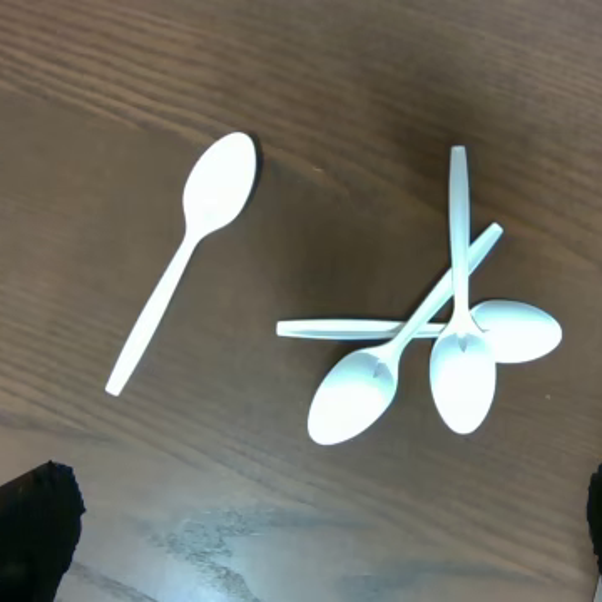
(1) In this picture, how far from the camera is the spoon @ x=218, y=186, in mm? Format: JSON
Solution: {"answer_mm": 323}
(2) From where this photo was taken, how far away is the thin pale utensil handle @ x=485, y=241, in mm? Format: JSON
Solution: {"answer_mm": 330}
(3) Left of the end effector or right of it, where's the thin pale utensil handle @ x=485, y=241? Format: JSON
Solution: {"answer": "right"}
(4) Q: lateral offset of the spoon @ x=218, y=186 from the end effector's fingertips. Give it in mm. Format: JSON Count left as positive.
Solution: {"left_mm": 65}
